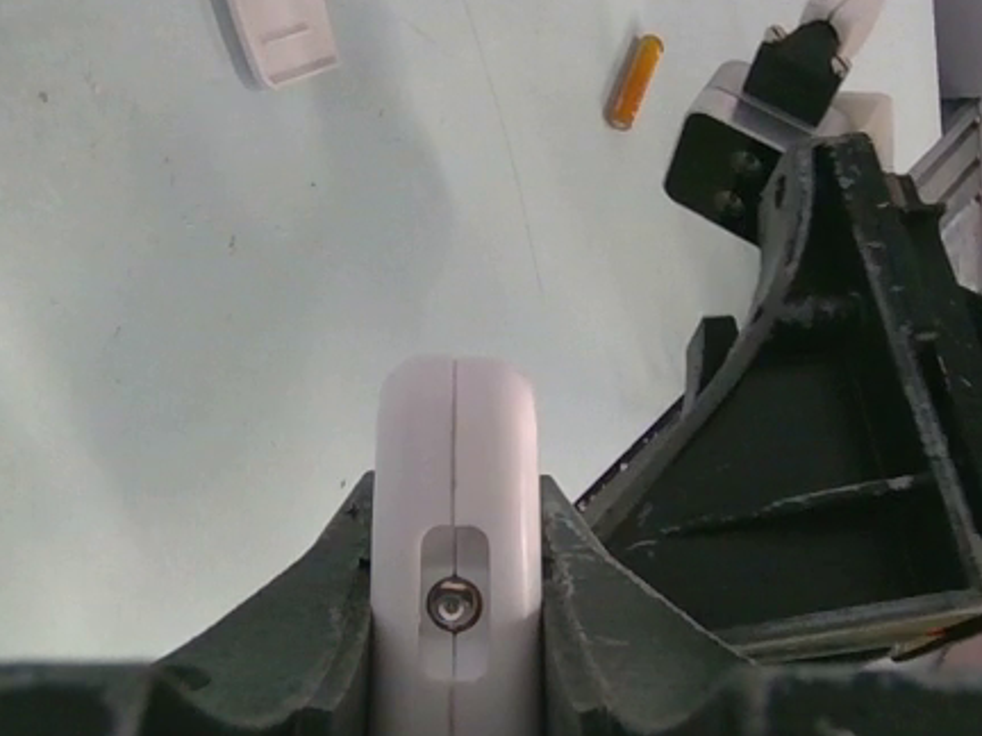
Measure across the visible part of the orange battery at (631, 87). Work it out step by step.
Actual size ≈ 4.3 cm
Edges: (615, 128), (651, 37)
Size in pixels = √((651 − 615)² + (128 − 37)²) = 98 px
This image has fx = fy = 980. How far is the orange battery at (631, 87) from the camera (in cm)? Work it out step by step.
Distance from the camera = focal length × actual size ÷ size in pixels = 980 × 4.3 ÷ 98 = 43.0 cm
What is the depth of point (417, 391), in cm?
10.1
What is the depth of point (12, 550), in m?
0.259
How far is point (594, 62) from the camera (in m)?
0.405
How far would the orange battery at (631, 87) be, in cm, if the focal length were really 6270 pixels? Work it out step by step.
Distance from the camera = focal length × actual size ÷ size in pixels = 6270 × 4.3 ÷ 98 = 275.1 cm
